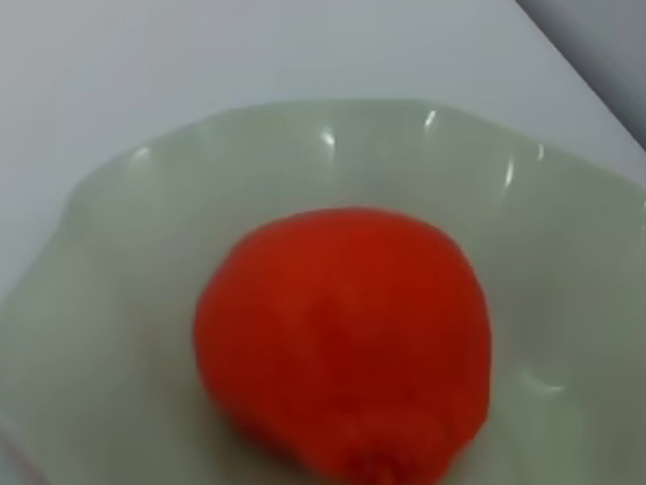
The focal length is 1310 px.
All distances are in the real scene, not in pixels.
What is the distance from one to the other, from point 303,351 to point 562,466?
0.098 meters

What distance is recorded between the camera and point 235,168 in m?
0.412

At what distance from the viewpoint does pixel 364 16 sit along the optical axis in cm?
56.6

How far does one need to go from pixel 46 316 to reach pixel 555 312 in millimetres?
157

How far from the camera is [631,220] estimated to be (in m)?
0.409

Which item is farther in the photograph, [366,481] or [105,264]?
[105,264]

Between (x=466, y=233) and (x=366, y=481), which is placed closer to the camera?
(x=366, y=481)

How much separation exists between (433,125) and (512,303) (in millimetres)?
62

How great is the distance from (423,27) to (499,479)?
9.40 inches

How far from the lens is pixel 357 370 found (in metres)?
0.350

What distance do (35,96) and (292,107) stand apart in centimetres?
12.5

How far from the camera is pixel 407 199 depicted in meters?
0.422

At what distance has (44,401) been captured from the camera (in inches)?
14.95

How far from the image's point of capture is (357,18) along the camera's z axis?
566mm

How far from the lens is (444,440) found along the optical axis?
0.355 m

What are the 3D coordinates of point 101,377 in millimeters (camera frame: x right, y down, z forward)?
(-63, 38, 374)

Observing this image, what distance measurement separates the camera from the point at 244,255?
1.203 feet

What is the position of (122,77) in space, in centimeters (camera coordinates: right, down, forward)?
(-7.7, -6.4, 51.7)

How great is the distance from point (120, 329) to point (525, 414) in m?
0.128

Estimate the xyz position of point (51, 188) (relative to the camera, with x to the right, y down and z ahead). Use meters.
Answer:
(-0.095, -0.019, 0.468)
